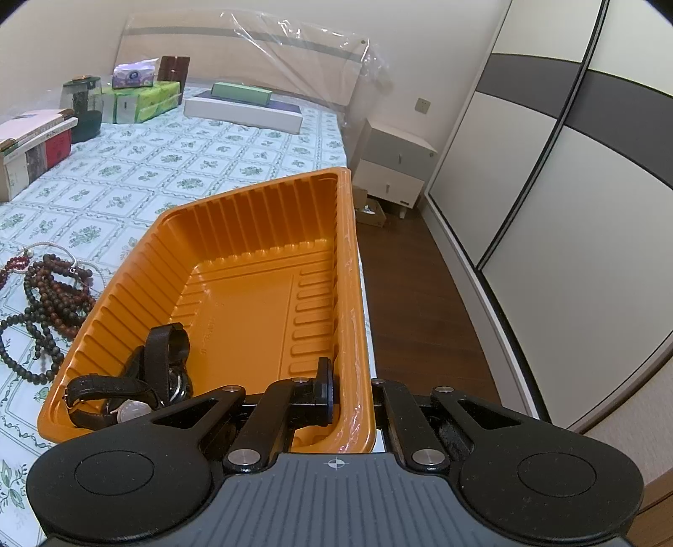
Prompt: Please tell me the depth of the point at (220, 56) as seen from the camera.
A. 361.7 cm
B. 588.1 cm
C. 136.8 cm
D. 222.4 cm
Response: C.

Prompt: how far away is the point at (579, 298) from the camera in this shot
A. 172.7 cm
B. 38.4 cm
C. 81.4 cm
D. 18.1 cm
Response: C.

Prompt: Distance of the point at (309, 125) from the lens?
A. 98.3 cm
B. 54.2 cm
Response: A.

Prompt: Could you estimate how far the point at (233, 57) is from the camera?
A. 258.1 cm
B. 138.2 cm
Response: B.

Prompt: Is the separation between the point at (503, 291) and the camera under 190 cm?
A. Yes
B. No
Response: A.

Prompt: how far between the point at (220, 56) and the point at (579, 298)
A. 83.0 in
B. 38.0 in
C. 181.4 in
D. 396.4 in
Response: A.

